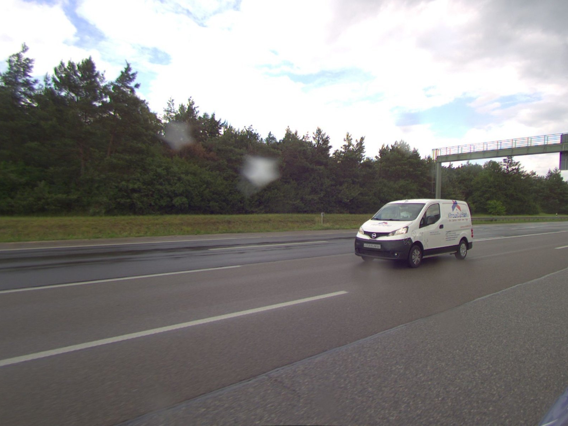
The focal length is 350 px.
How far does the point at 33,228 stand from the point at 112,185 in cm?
615

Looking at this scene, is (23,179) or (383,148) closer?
(23,179)

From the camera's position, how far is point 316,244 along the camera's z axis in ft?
48.2

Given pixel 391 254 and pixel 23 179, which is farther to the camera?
pixel 23 179

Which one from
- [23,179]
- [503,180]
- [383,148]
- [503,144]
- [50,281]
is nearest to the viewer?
[50,281]

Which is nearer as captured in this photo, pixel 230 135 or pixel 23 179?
pixel 23 179

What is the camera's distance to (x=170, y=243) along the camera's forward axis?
49.1ft

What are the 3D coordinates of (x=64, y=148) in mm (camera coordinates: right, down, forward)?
(-17894, -5092, 29557)

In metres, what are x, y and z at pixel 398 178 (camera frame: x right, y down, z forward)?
(17.31, -5.01, 52.26)

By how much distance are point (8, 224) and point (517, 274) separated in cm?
2305

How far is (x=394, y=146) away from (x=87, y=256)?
4989cm

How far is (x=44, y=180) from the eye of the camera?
1045 inches

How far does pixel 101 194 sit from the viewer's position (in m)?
25.0

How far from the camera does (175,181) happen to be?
27.7 meters

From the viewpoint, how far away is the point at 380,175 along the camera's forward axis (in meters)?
54.8

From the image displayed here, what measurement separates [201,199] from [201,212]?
1.02 meters

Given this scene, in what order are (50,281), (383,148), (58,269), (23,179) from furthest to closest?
(383,148) > (23,179) > (58,269) > (50,281)

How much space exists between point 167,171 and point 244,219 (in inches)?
296

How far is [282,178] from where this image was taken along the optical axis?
3947 centimetres

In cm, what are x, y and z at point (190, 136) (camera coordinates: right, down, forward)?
(-907, -721, 3472)

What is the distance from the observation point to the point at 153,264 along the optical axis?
9.43m

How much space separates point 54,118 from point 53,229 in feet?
27.5

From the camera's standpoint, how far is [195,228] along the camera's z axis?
2437cm
